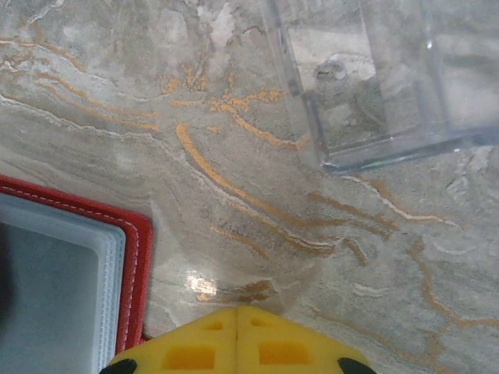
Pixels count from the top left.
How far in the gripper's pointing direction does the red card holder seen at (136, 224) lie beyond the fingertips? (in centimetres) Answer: About 1.2 cm, forward only.
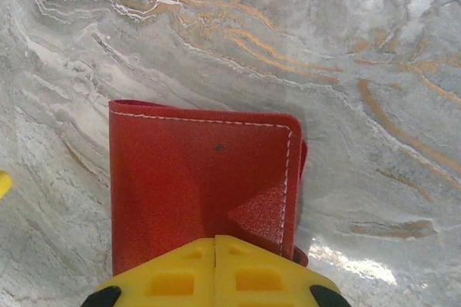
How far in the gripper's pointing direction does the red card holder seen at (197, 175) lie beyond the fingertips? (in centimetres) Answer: About 2.1 cm, forward only.
